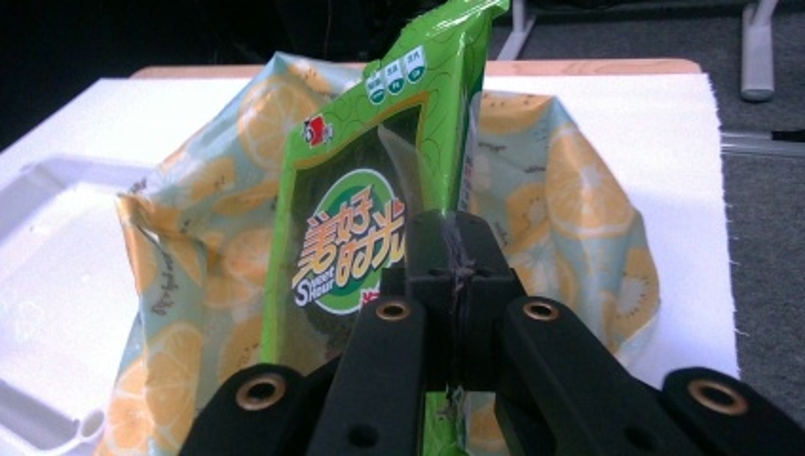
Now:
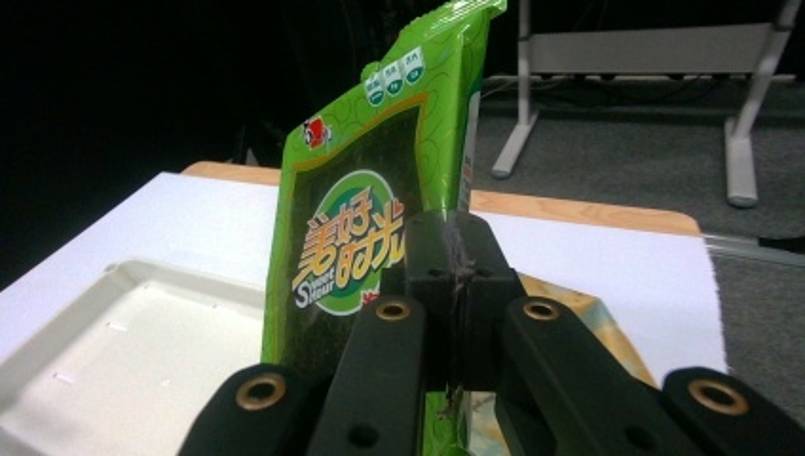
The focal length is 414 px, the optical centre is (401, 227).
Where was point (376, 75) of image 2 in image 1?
moved
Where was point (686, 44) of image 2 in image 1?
out of view
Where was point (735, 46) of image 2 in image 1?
out of view
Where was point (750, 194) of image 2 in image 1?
[767, 86]
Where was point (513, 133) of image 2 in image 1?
[507, 42]
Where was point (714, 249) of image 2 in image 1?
[724, 147]
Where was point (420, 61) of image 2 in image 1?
moved
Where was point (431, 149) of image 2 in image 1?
moved
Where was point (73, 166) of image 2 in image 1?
[24, 95]
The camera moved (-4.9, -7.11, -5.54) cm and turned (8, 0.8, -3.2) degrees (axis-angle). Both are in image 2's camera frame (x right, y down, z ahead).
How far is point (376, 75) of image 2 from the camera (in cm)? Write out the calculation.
Match in image 1: it moved, so can't triangulate
Estimated depth ~ 13.7 cm
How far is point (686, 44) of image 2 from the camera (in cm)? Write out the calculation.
Match in image 1: out of view, so can't triangulate
Estimated depth ~ 138.9 cm
